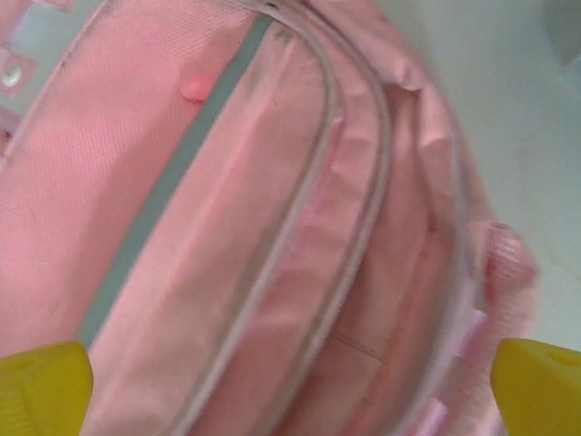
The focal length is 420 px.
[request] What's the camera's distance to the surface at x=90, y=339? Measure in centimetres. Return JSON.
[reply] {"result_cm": 17.0}
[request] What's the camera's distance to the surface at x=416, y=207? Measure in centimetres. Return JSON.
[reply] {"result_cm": 18.6}
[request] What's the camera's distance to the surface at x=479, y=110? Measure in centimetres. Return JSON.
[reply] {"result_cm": 25.3}
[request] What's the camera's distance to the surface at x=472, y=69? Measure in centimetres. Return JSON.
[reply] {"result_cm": 26.1}
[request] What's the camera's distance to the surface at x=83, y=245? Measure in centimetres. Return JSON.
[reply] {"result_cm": 18.9}
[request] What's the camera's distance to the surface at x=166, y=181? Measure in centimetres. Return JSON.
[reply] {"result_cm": 18.2}
